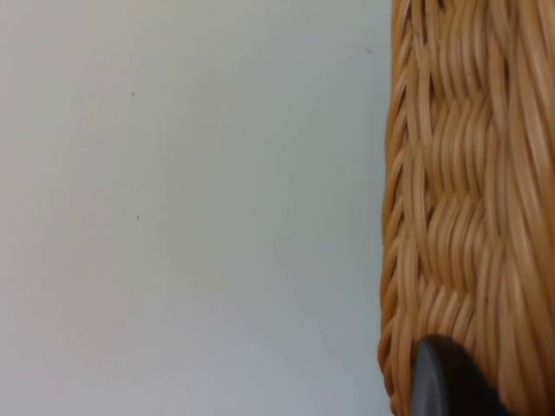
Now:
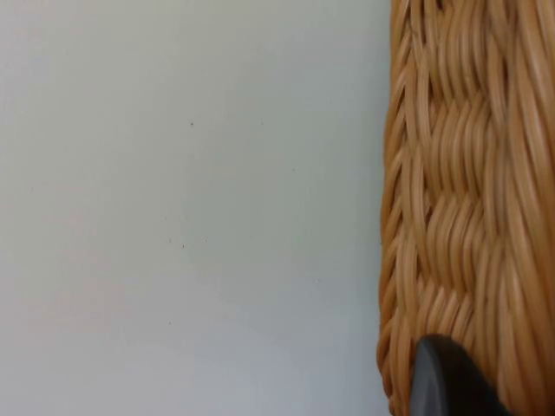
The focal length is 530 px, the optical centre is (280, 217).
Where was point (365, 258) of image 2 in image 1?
[327, 216]
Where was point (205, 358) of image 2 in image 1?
[173, 328]
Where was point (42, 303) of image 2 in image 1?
[0, 290]
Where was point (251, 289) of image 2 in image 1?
[214, 257]
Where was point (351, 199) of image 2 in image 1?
[307, 159]
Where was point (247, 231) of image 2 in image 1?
[203, 200]
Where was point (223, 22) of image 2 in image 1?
out of view
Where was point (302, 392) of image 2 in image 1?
[275, 351]
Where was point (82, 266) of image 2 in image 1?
[36, 249]
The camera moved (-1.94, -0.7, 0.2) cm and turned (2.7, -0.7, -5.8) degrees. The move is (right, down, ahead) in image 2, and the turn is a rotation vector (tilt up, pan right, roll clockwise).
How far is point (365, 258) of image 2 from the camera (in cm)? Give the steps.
Same point in image 1: (327, 216)
Lens distortion: small
With the camera's turn undone = (327, 216) rotated by (-2.7, 0.7, 5.8) degrees = (332, 246)
Disparity in x = 332 - 365 = -33 px
Pixels from centre = 332 - 280 = 52 px
Depth = (focal length · move right - pixels from centre · move ahead) / disparity = (530 · (-1.94) - 52 · 0.2) / (-33) = (-1028.2 - 10.4) / (-33) = -1038.6 / (-33) = 31.5 cm
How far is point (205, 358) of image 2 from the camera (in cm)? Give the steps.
Same point in image 1: (173, 328)
Lens distortion: small
With the camera's turn undone = (173, 328) rotated by (-2.7, 0.7, 5.8) degrees = (167, 343)
Disparity in x = 167 - 205 = -38 px
Pixels from centre = 167 - 280 = -113 px
Depth = (focal length · move right - pixels from centre · move ahead) / disparity = (530 · (-1.94) - (-113) · 0.2) / (-38) = (-1028.2 - (-22.6)) / (-38) = -1005.6 / (-38) = 26.5 cm
